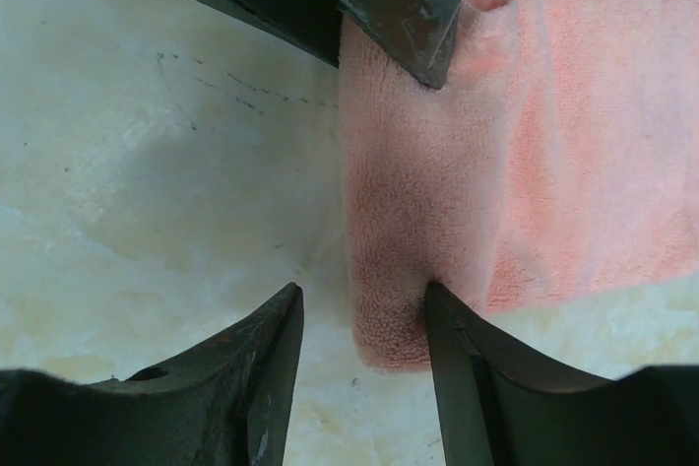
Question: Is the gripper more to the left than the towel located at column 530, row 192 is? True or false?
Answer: true

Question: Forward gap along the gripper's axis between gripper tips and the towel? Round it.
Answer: The towel is 3 cm ahead.

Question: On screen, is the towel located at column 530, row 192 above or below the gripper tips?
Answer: In the photo, the towel located at column 530, row 192 is above the gripper tips.

